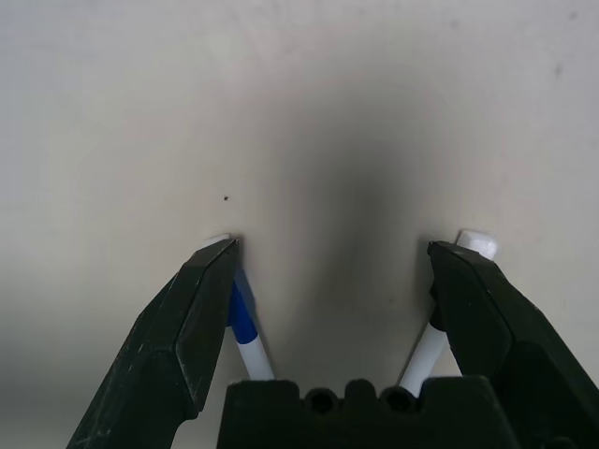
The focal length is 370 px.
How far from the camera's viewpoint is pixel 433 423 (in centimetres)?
5.7

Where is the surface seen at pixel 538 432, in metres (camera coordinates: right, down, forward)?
(0.048, 0.041, 0.073)

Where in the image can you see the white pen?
(440, 327)

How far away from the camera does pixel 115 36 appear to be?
102 millimetres

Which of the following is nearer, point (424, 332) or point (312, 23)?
point (312, 23)

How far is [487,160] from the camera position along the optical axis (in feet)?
0.413

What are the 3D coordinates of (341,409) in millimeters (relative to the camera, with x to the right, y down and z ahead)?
(7, 30, 61)

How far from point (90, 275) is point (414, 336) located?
0.423ft

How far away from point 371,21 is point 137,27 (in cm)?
6.6

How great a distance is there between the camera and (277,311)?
0.475 feet

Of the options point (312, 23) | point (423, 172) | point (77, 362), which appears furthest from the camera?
point (77, 362)

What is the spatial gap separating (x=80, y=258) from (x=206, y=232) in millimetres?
46

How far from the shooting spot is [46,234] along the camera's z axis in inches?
4.89

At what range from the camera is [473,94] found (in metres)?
0.116

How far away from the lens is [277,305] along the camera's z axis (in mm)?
143

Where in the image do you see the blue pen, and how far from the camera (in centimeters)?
(245, 331), 14.3 centimeters

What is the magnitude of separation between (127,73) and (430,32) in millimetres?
89

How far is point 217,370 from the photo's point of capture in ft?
0.509

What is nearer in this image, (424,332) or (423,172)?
(423,172)
